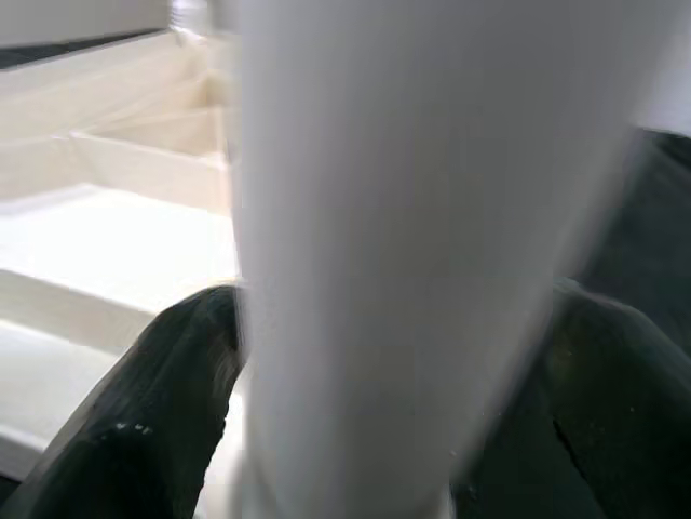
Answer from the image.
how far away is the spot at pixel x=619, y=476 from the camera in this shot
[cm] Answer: The spot at pixel x=619, y=476 is at a depth of 6.8 cm.
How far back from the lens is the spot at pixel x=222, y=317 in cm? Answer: The spot at pixel x=222, y=317 has a depth from the camera of 7.5 cm.
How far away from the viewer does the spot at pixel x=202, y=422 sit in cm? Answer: Along the camera's viewing axis, the spot at pixel x=202, y=422 is 6.8 cm out.
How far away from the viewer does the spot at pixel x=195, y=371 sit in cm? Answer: The camera is separated from the spot at pixel x=195, y=371 by 6.7 cm.
